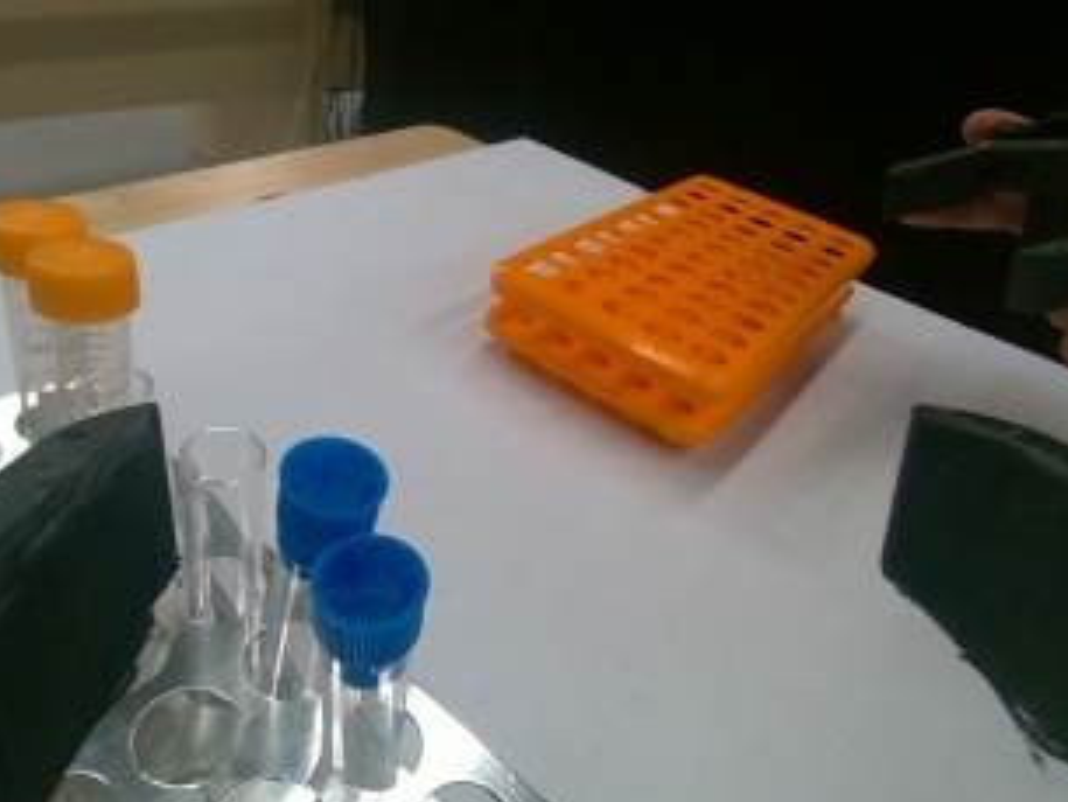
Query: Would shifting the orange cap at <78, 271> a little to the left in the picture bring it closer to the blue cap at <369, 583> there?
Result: no
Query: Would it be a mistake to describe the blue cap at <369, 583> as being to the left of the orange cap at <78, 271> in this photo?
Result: yes
